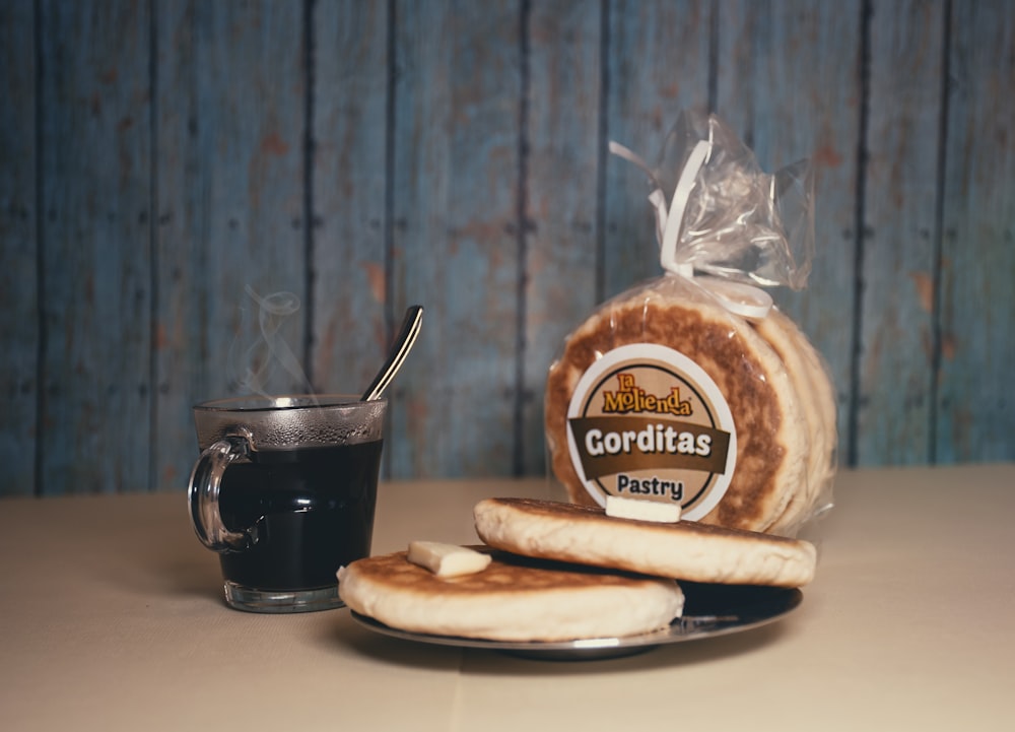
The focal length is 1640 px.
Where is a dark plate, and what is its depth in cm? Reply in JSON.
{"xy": [686, 627], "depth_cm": 59.1}
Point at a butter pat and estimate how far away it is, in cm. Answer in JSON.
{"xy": [447, 558], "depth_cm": 60.1}
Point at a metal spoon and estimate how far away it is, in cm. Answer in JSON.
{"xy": [397, 352], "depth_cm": 72.2}
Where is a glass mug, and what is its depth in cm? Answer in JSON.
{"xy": [285, 494], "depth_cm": 66.6}
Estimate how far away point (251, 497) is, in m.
0.666
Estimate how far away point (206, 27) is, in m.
1.041
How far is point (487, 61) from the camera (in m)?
1.078
